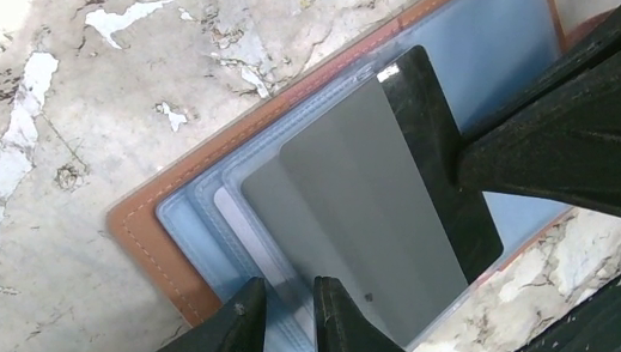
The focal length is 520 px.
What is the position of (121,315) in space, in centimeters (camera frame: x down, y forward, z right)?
(3.9, 14.1, -5.2)

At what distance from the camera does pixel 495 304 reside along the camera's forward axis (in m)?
0.21

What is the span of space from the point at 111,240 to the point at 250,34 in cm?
6.6

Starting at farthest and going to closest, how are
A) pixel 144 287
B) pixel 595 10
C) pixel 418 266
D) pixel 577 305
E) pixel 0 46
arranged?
pixel 577 305
pixel 595 10
pixel 418 266
pixel 144 287
pixel 0 46

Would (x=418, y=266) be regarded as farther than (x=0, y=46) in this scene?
Yes

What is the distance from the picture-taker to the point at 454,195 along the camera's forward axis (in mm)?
174

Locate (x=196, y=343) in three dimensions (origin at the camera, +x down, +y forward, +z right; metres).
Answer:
(0.030, 0.092, -0.021)

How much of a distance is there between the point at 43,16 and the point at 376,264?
0.367 feet

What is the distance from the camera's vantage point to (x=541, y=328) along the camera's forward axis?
0.22 meters

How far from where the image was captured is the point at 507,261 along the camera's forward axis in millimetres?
200

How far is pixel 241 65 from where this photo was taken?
14.3 cm

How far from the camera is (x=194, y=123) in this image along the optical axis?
0.14 meters

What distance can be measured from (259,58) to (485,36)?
7.6 centimetres

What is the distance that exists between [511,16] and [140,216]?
13.4cm

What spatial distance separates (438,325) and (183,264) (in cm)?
9.9

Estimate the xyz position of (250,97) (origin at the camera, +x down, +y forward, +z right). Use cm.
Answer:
(-2.1, 14.6, -1.6)

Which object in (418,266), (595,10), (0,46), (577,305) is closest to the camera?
(0,46)

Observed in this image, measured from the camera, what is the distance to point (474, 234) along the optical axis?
0.18 metres

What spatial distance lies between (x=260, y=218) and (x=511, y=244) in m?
0.10

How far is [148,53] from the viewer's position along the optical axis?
13.2 centimetres

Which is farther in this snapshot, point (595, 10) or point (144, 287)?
point (595, 10)

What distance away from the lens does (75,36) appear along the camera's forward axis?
124mm

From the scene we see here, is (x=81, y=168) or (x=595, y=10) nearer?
(x=81, y=168)
